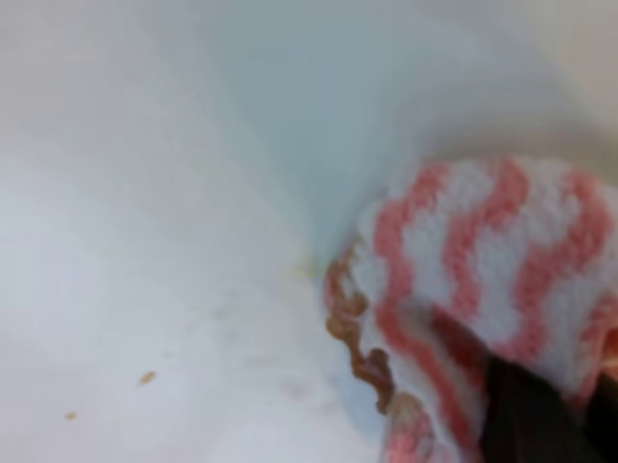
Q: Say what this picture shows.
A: A blurry close-up shows a striped cloth bunched up against a pale surface with a few small brownish specks on it.
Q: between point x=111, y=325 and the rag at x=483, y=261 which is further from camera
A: It's point x=111, y=325.
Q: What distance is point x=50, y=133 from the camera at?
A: Depth: 124 mm.
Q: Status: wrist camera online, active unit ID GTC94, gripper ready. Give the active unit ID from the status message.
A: GTC94
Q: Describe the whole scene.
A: A crumpled, fuzzy cloth with stripes fills the lower right, partly hidden by something dark at the bottom edge. The rest of the view is a smooth, pale surface with a bluish-grey shaded area and a few small brownish specks. The image is quite blurry.
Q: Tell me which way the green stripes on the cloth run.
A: The stripes on the cloth are pinkish red and brown, not green, and they bend with its folds.
